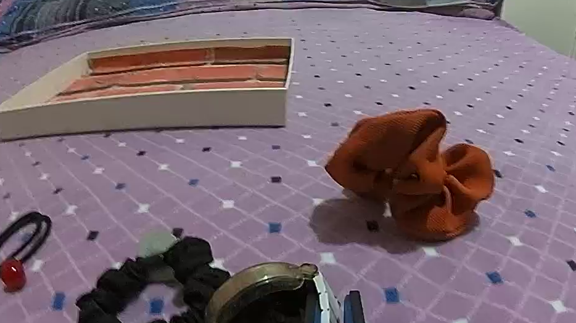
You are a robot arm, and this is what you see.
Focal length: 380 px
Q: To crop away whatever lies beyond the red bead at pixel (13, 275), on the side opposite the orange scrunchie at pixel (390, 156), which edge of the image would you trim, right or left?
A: left
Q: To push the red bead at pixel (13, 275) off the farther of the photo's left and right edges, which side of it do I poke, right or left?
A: left
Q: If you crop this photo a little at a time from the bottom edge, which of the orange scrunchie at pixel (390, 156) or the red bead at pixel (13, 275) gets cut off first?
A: the red bead
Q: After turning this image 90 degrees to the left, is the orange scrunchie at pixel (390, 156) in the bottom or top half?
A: top
